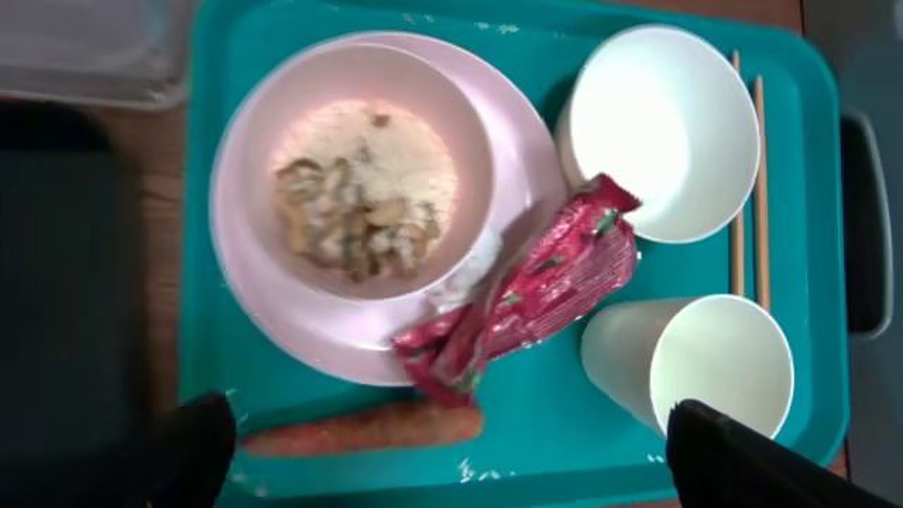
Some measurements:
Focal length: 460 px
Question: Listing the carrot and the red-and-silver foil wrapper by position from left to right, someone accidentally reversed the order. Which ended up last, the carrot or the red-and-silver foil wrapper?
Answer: the carrot

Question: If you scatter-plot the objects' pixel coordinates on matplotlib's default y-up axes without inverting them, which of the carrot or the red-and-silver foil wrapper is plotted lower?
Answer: the red-and-silver foil wrapper

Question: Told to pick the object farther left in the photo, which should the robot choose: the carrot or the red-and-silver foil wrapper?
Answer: the carrot

